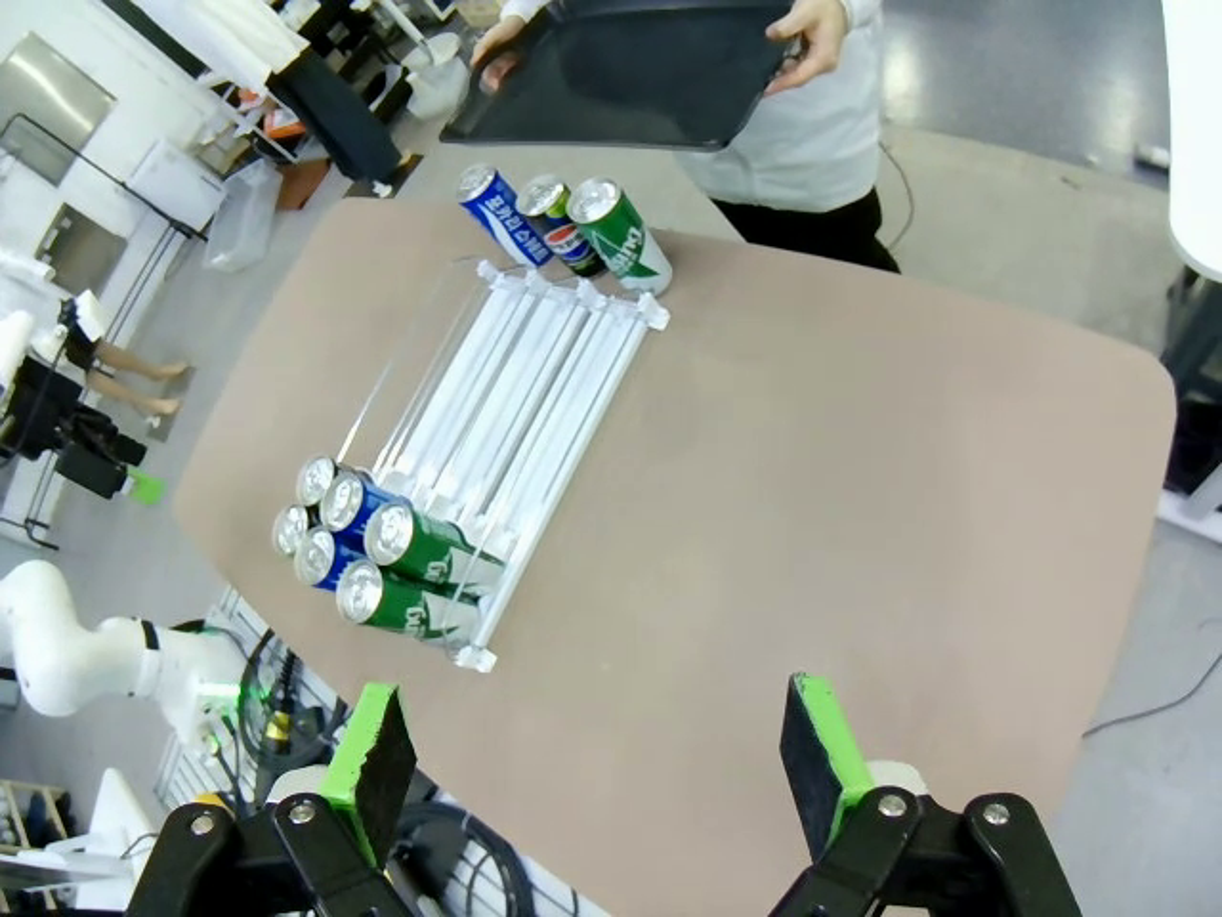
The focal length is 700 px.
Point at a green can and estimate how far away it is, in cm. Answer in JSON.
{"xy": [604, 214], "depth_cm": 56.6}
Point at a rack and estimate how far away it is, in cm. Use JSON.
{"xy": [489, 438], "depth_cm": 69.7}
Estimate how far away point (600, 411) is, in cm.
65.2
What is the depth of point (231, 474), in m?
0.910
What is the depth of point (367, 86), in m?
2.760
